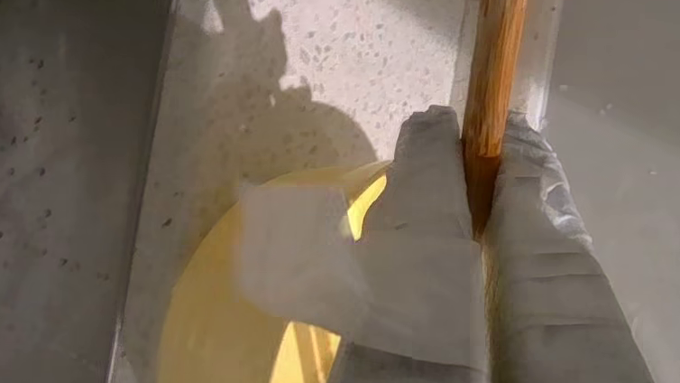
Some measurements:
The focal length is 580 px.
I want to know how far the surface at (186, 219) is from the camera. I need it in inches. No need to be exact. 7
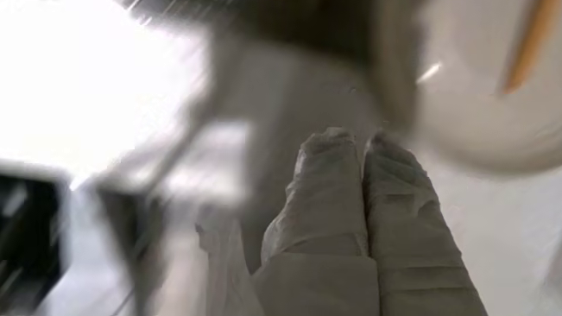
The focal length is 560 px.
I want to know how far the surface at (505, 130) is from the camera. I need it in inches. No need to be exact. 14
